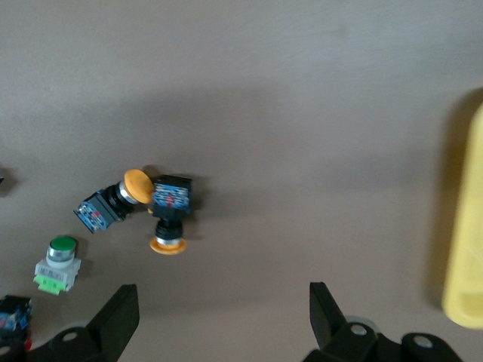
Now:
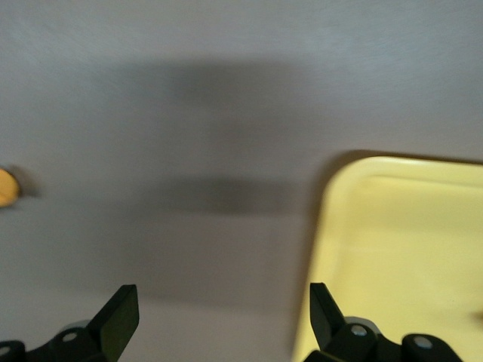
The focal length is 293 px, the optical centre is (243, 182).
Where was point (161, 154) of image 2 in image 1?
[296, 124]
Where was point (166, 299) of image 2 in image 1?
[297, 268]
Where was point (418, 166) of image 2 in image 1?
out of view
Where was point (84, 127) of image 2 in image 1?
[219, 112]
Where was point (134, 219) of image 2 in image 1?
[267, 193]
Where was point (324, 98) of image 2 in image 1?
[447, 46]
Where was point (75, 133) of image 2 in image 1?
[210, 119]
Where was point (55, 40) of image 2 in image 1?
[194, 34]
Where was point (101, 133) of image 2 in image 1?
[236, 114]
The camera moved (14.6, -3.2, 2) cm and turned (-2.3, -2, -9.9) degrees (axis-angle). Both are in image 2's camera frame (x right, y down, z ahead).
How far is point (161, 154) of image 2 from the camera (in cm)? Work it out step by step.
In image 1: (296, 124)
Lens distortion: small
Without the rotation = (296, 124) rotated by (2.3, 2, 9.9) degrees = (317, 122)
Parallax in x = 317 - 161 = 156 px
Pixels from centre = 317 - 243 = 74 px
Depth = (focal length · move right - pixels from centre · move ahead) / parallax = (293 · 14.6 - 74 · 2) / 156 = (4277.8 - 148) / 156 = 4129.8 / 156 = 26.5 cm
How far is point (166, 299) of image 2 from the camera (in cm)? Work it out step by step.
In image 1: (297, 268)
Lens distortion: small
Without the rotation = (297, 268) rotated by (2.3, 2, 9.9) degrees = (292, 265)
Parallax in x = 292 - 166 = 126 px
Pixels from centre = 292 - 243 = 49 px
Depth = (focal length · move right - pixels from centre · move ahead) / parallax = (293 · 14.6 - 49 · 2) / 126 = (4277.8 - 98) / 126 = 4179.8 / 126 = 33.2 cm
